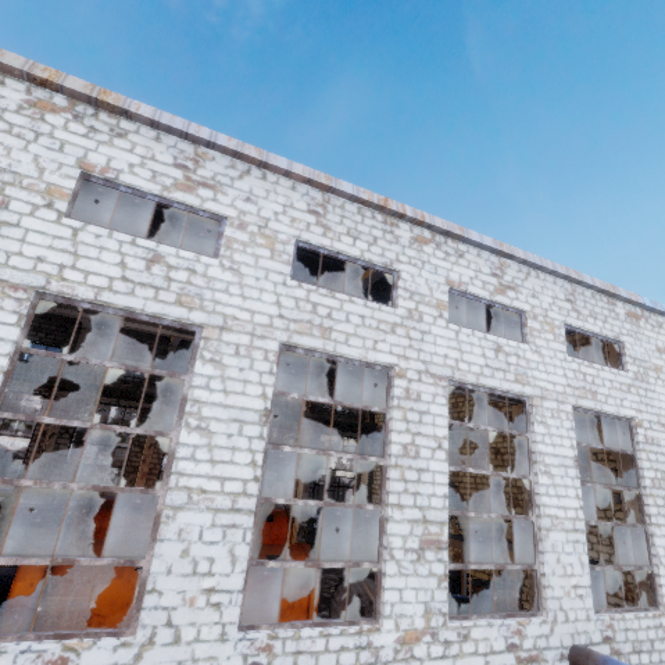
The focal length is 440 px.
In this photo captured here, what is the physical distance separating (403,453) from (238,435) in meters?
3.77

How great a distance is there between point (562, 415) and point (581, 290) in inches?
177

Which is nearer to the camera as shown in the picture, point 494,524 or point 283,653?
point 283,653

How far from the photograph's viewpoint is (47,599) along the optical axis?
30.7ft

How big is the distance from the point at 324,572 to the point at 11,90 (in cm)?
2068

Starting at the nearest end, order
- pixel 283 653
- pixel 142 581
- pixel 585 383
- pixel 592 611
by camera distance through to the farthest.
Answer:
pixel 142 581 < pixel 283 653 < pixel 592 611 < pixel 585 383

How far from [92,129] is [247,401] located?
6346 mm

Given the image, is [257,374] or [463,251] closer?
[257,374]

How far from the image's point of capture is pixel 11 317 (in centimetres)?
759

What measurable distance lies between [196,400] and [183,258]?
286 centimetres

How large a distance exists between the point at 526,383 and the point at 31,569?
39.9 ft

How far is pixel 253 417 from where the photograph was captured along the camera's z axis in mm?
8948

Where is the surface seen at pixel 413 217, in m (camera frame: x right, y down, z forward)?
(2.17, -3.13, 11.66)

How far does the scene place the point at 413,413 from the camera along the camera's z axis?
1057cm

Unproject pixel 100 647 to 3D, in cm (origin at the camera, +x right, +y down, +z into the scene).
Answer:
(-348, 470, 721)

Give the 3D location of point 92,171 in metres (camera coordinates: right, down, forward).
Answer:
(-4.73, -3.21, 8.65)

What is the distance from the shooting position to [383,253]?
1131 cm

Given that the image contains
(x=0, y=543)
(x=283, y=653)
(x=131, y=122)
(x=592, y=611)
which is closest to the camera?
(x=283, y=653)

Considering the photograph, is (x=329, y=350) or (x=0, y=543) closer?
(x=329, y=350)

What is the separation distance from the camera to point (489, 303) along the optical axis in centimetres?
1266

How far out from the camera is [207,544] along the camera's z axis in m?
8.13

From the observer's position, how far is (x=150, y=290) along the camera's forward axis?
8635 millimetres

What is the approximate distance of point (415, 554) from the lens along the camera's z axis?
9778 mm
